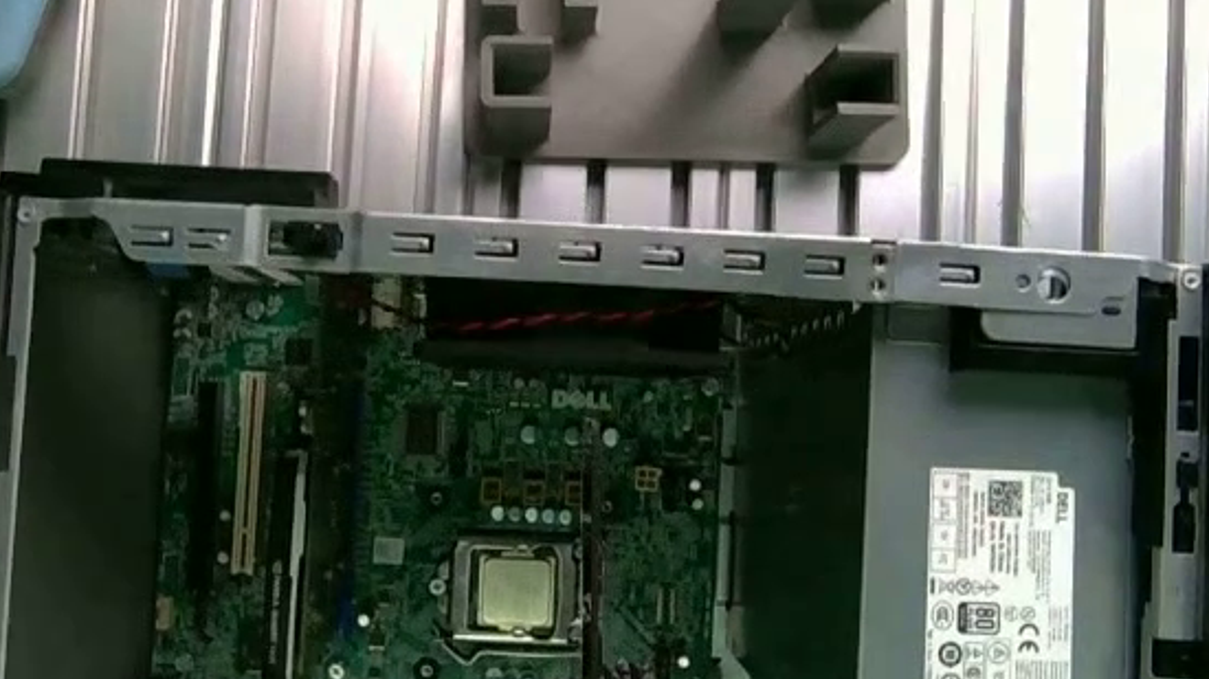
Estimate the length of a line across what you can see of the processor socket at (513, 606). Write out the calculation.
Physical span ≈ 4.6 cm
Endpoints: (511, 643), (518, 538)
Span in the image = sqrt((518 - 511)^2 + (643 - 538)^2) = 105 px
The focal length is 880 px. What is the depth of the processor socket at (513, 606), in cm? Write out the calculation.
Distance = focal length * physical span / span in the image = 880 * 4.6 / 105 = 38.6 cm
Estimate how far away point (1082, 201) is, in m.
0.410
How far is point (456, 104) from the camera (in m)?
0.403
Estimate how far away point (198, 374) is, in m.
0.382
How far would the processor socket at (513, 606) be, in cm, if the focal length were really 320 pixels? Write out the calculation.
Distance = focal length * physical span / span in the image = 320 * 4.6 / 105 = 14.0 cm
